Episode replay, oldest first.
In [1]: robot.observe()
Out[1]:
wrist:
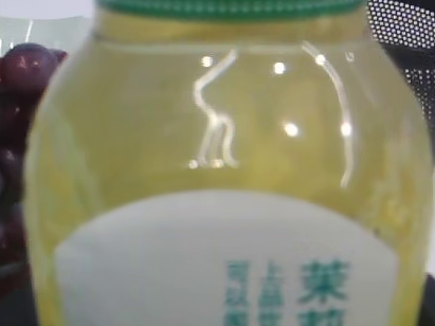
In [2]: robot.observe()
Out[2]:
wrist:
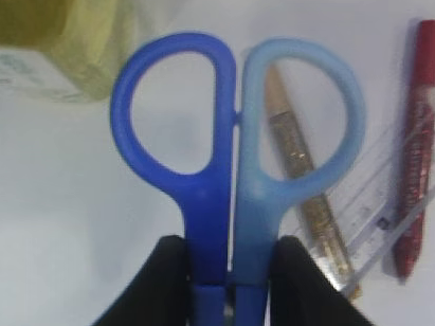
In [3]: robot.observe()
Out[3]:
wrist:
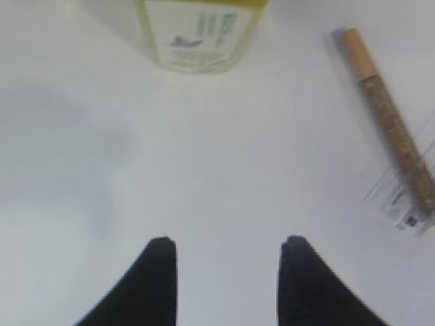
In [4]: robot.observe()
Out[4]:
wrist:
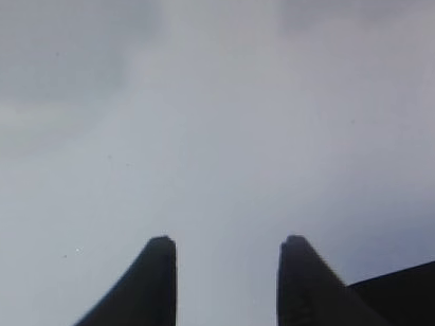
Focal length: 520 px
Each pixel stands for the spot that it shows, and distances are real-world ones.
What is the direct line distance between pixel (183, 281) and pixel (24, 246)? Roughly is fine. approx. 3 inches
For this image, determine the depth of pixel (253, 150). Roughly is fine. approx. 9 inches
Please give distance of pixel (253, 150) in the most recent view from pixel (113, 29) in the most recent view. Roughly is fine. approx. 3 inches
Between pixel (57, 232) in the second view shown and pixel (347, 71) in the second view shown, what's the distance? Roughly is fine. approx. 6 inches
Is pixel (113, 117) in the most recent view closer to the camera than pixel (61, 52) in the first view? no
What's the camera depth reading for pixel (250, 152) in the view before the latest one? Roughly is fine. approx. 12 inches
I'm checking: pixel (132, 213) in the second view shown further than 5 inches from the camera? yes
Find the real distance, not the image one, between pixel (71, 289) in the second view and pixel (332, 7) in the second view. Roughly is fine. approx. 7 inches
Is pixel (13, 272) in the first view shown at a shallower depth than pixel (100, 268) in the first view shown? no
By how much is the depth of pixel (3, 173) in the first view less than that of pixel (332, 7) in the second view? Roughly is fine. 3 inches
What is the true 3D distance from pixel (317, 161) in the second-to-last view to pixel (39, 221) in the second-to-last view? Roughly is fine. approx. 7 inches
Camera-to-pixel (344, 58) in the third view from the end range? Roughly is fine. approx. 10 inches
